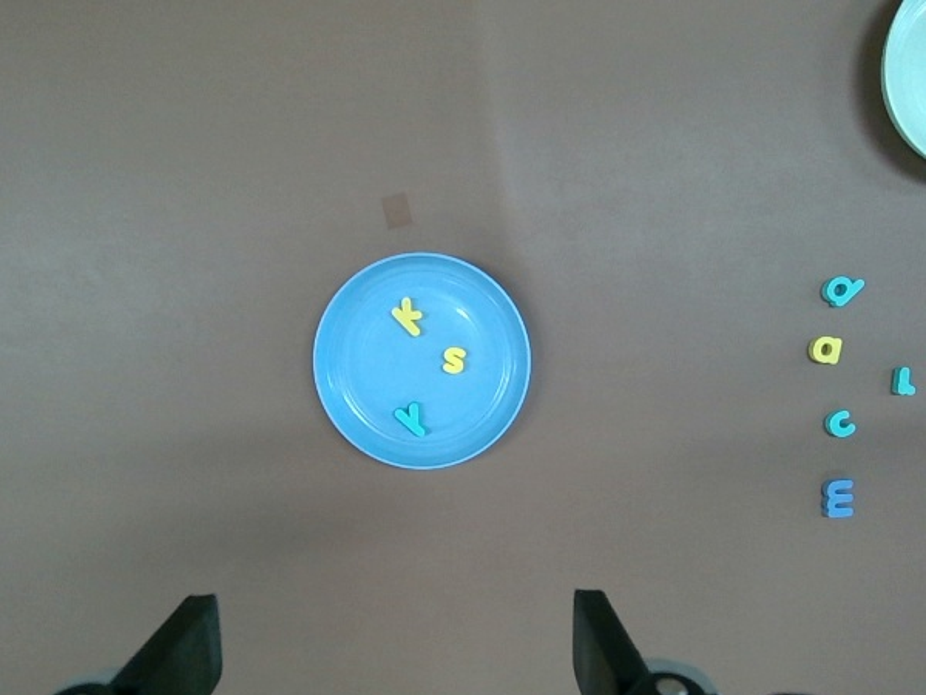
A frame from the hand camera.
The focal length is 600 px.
Operator: From the camera's perspective on the wrist, up or down to point at the blue plate at (423, 393)?
a) up b) down
Robot: a
Operator: Robot, how far forward along the tool axis is the blue plate at (423, 393) from your fingertips?
a) 9.7 centimeters b) 82.1 centimeters c) 19.8 centimeters d) 40.3 centimeters
Robot: d
